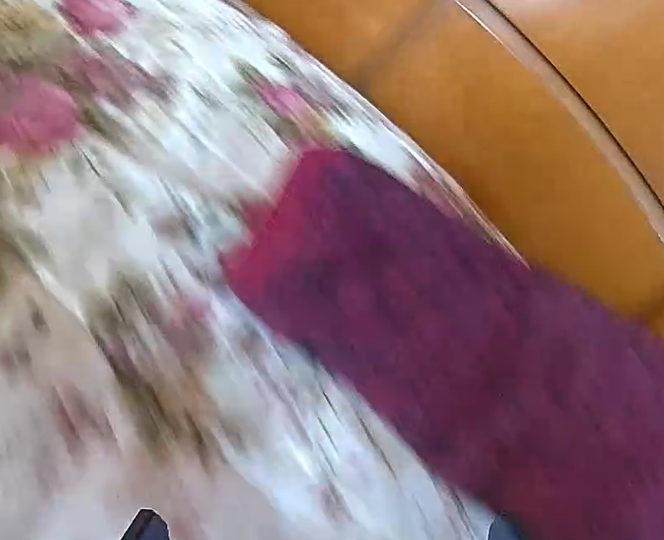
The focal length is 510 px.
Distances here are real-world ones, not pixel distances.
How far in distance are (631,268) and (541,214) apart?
0.366 feet

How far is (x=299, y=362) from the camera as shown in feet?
0.600

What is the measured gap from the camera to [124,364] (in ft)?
0.447

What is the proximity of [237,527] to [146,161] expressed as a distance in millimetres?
141

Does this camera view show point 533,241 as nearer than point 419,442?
No

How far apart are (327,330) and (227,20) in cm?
23.0

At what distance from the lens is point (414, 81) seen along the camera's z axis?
0.467m

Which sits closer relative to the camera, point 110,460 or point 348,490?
point 110,460

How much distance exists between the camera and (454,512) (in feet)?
0.613

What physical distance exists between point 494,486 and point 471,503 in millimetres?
14

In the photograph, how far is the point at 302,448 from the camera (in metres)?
0.160

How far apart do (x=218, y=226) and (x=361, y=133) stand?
0.505 feet

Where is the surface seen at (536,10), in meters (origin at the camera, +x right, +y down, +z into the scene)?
(0.177, -0.243, 0.392)

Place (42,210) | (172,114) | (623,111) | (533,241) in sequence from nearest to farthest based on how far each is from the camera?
1. (42,210)
2. (172,114)
3. (623,111)
4. (533,241)

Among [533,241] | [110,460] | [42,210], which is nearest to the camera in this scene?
[110,460]

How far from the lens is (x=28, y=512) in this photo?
94 millimetres

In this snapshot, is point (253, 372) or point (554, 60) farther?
point (554, 60)

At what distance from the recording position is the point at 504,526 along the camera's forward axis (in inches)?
3.65

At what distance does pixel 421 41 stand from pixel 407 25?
0.020 m

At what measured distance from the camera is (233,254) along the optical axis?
0.193m

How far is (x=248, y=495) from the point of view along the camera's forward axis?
13.6cm

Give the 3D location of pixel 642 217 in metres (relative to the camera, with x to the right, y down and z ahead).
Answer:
(0.304, -0.068, 0.440)

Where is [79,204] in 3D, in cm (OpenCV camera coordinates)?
(-8.5, -2.6, 15.9)
